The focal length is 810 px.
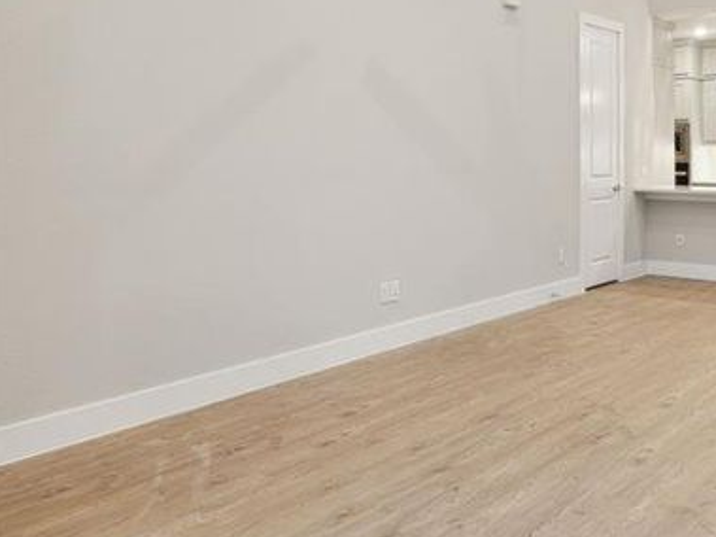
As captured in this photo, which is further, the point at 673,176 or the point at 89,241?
the point at 673,176

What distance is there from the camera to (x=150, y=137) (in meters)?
3.74

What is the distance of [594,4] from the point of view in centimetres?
688

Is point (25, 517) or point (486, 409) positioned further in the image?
point (486, 409)

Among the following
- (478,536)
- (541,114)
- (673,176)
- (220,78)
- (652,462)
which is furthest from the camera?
(673,176)

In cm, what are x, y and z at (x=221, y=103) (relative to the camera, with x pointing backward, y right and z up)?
(-400, -67, 84)

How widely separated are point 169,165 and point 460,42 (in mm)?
2536

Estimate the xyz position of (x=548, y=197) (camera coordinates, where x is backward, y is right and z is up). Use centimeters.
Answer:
(-650, 158, 60)

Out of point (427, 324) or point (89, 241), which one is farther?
point (427, 324)

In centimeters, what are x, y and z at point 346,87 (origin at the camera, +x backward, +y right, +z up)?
(-464, -6, 107)

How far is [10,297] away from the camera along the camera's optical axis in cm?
338

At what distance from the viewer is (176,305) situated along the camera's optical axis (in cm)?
394

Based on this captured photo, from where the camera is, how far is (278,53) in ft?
13.8

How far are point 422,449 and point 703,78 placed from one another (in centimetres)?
818

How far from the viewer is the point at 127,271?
147 inches

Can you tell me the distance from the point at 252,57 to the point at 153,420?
1804 mm

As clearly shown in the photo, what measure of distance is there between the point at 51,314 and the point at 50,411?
0.39 m

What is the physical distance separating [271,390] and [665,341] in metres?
2.65

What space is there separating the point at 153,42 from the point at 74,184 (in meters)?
0.74

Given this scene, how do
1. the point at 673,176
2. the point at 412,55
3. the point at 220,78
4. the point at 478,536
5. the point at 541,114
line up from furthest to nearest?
1. the point at 673,176
2. the point at 541,114
3. the point at 412,55
4. the point at 220,78
5. the point at 478,536

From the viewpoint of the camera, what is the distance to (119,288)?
3.71 meters

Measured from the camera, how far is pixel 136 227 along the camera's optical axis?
12.3ft

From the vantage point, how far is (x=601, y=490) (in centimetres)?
307
